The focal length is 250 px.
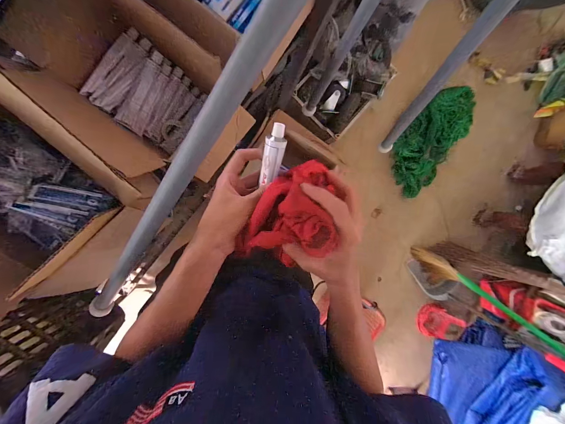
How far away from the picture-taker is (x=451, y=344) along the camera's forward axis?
3.659 ft

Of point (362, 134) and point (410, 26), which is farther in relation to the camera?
point (362, 134)

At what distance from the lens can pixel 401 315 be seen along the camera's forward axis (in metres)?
1.61

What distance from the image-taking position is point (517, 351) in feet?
3.47

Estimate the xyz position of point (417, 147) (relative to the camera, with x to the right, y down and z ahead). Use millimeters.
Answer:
(715, -343, 1310)

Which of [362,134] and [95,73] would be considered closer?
[95,73]

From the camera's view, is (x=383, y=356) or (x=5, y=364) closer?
(x=5, y=364)

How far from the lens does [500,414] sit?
0.98 m

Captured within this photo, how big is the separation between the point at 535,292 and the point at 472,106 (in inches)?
38.49

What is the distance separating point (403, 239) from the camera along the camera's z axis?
5.003ft

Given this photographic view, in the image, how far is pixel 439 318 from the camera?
1539 mm

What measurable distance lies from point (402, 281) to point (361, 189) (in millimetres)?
652

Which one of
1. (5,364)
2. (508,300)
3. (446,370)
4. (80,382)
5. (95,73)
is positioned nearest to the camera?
(80,382)

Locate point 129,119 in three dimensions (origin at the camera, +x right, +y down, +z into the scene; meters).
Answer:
(-0.292, -0.175, 0.472)

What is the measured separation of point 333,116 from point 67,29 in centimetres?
101.4

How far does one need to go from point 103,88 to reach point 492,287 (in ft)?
6.11

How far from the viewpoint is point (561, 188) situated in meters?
1.13

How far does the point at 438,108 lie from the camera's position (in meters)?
1.31

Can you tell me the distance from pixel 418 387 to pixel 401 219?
3.582 ft

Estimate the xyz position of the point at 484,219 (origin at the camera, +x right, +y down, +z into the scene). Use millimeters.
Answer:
(1168, 45, 1431)

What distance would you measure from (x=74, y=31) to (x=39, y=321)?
1.611 feet

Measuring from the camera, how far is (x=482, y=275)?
4.526 ft

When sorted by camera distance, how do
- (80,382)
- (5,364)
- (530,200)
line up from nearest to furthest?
(80,382)
(5,364)
(530,200)
